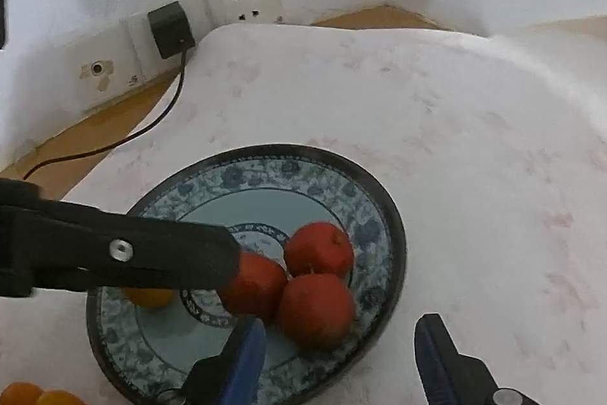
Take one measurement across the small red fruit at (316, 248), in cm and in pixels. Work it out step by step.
Real size ≈ 3.1 cm
Opposite edges: (284, 248), (353, 250)
Size in the image = √((353 − 284)² + (250 − 248)²) = 69 px
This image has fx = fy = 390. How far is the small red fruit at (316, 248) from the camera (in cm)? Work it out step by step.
Depth = focal length × real size / size in the image = 390 × 3.1 / 69 = 17.5 cm
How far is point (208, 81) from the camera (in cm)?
34.6
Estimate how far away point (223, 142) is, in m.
0.297
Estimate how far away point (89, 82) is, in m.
0.365
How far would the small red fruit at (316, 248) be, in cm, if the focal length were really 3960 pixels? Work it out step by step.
Depth = focal length × real size / size in the image = 3960 × 3.1 / 69 = 177.9 cm
